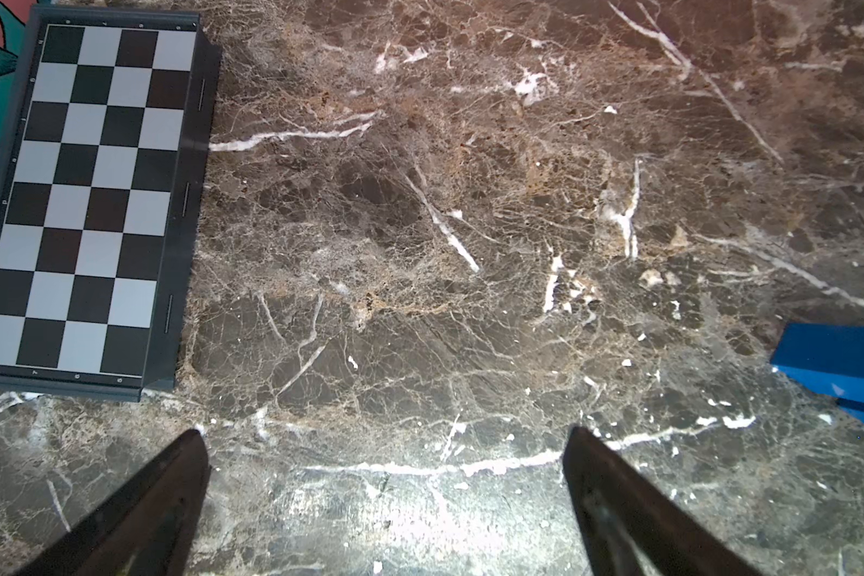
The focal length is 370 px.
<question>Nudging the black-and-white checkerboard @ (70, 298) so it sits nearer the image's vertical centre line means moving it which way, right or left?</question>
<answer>Right.</answer>
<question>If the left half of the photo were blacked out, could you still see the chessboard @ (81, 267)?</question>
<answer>No.</answer>
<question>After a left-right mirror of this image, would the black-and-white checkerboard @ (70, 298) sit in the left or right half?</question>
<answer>Right.</answer>
